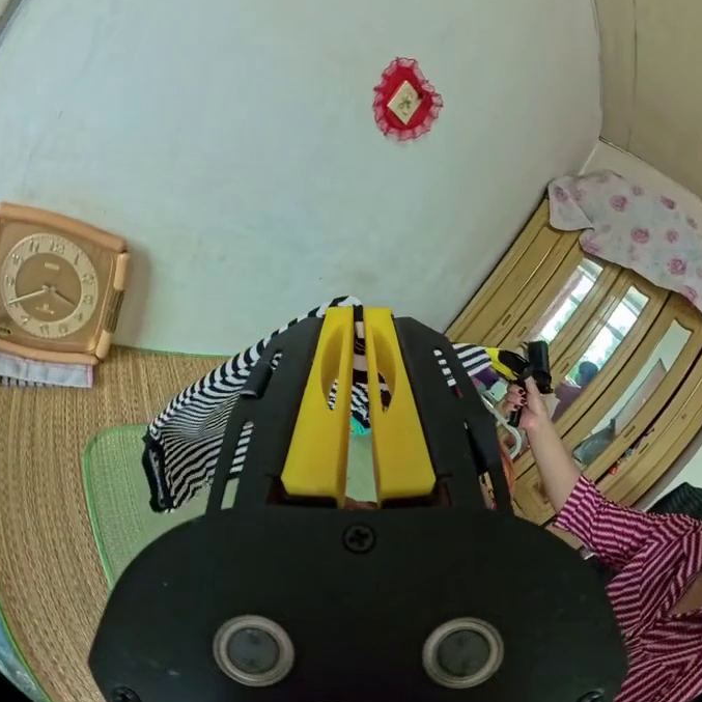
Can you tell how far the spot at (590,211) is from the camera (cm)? 167.3
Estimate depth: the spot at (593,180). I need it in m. 1.669
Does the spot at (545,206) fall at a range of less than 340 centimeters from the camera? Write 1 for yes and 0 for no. 1
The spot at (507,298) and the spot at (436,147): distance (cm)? 150.0
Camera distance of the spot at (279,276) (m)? 1.118
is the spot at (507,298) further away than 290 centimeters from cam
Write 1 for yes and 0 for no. 0
